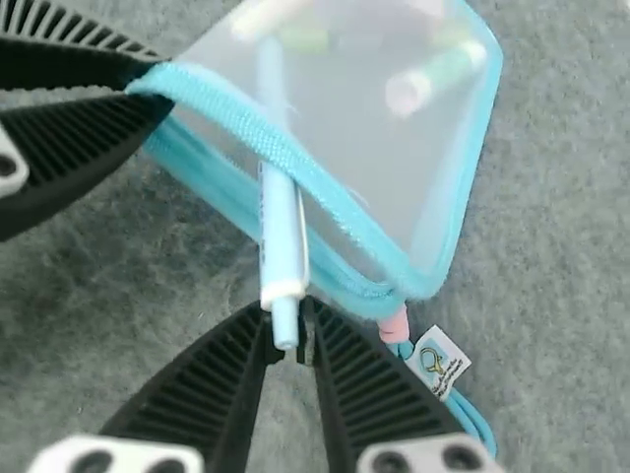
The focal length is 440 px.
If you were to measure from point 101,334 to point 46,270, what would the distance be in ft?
0.120

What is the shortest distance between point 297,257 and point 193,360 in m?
0.041

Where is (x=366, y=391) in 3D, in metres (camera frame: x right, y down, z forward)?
(0.009, 0.033, 0.093)

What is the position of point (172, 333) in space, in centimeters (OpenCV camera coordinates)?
(-7.0, 4.4, 20.4)

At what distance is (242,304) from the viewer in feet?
0.706

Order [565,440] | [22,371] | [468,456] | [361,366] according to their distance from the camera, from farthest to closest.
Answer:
1. [565,440]
2. [22,371]
3. [361,366]
4. [468,456]

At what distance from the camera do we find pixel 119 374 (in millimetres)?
195

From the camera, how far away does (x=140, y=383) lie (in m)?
0.197

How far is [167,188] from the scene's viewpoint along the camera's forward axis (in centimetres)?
21.5

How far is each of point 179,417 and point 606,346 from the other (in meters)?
0.281

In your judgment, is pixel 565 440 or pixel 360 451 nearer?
pixel 360 451

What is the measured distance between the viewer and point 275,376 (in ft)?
0.701

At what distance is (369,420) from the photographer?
8.6cm

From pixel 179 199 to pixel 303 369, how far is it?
10.2 cm

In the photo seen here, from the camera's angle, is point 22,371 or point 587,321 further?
point 587,321

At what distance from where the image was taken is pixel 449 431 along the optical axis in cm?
8.2

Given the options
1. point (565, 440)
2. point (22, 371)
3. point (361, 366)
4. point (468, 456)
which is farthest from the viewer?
point (565, 440)

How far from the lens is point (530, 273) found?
0.882 ft

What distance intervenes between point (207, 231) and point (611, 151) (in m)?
0.277

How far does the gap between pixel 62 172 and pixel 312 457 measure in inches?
6.72

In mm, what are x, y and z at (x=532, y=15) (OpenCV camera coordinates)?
(144, -154, 309)

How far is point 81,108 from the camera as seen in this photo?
4.51 inches

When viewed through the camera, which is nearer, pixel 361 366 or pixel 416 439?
pixel 416 439
